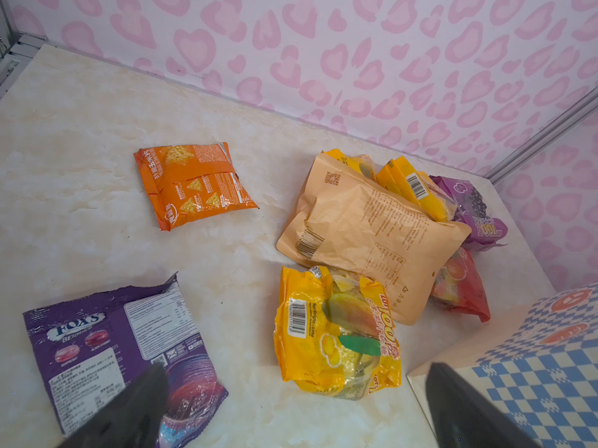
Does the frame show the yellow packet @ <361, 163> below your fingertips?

no

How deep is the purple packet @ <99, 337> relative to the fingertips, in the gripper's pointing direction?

126 mm

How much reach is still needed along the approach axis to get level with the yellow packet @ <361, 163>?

397 mm

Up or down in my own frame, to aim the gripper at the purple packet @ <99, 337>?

down

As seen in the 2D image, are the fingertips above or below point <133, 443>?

above

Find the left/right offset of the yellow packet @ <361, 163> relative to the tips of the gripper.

right: 117 mm

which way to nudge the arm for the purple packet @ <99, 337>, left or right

left

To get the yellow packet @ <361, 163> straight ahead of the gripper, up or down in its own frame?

down

